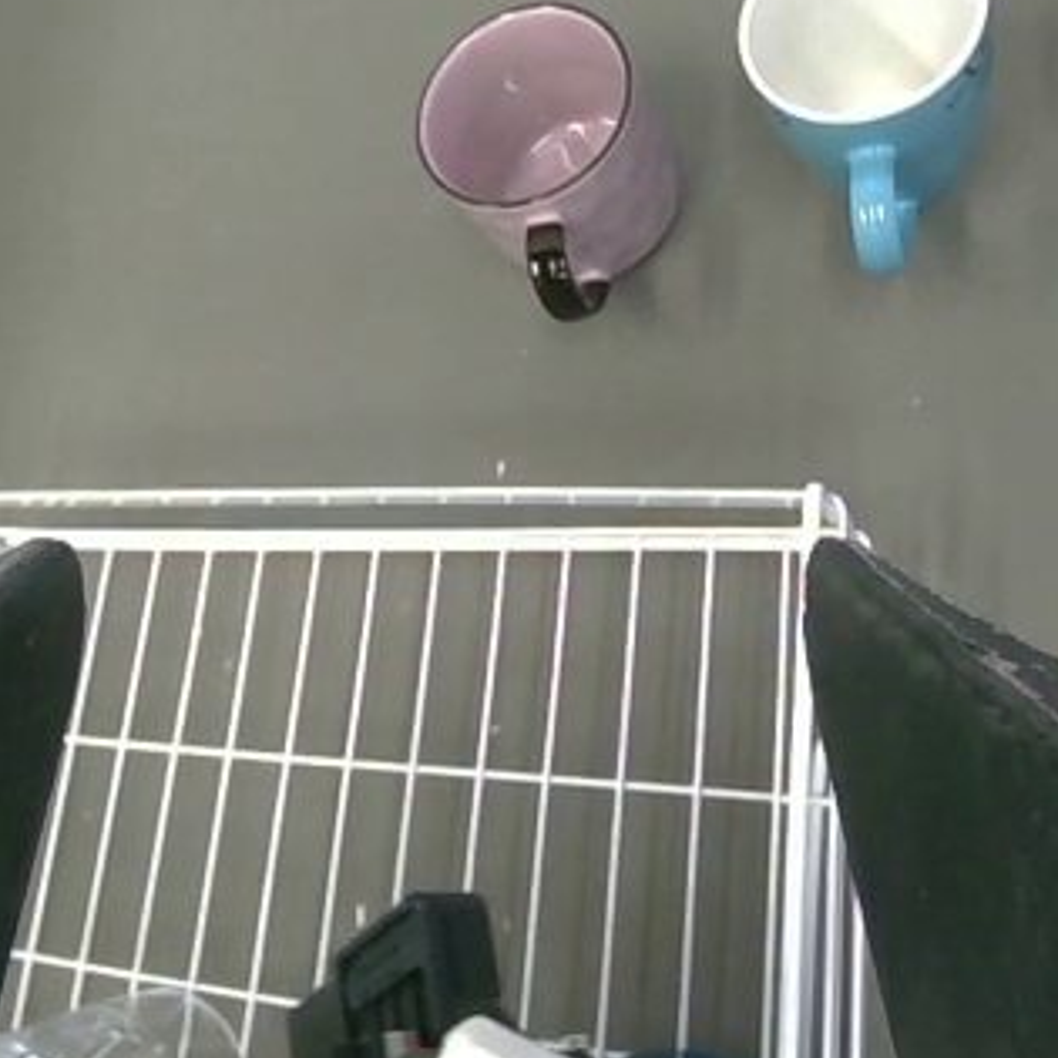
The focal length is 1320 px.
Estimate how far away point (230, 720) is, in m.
0.566
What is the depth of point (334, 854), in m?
0.523
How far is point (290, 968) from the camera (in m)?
0.518
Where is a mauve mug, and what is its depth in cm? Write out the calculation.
Position in the image: (535, 139)
Endpoints: (466, 39), (651, 252)
Size in pixels = sqrt((651 - 466)^2 + (252 - 39)^2) = 282 px
True size ≈ 11.5 cm
Depth = focal length * true size / size in pixels = 1320 * 11.5 / 282 = 53.8 cm
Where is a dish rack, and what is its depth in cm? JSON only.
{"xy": [529, 696], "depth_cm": 51.7}
